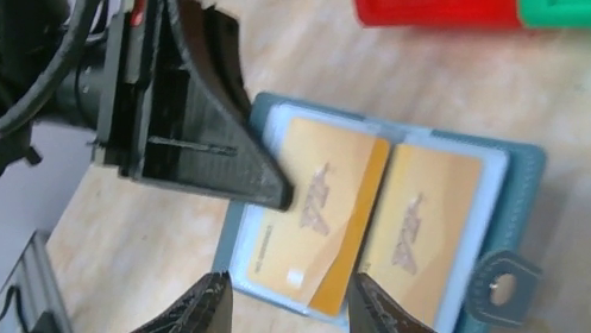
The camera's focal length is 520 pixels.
If you had to move the card holder seen at [505, 275] by hand to line it up with the gripper, which sideways direction in the image would you move it?
[A] right [B] left
=> [B] left
Horizontally in the photo, is the path from the card holder seen at [505, 275] to the tan credit card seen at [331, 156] to the right or to the left?
[A] right [B] left
=> [B] left
Looking at the frame, which way is the card holder seen at [505, 275] from the tan credit card, up or down?
[A] up [B] down
=> [B] down
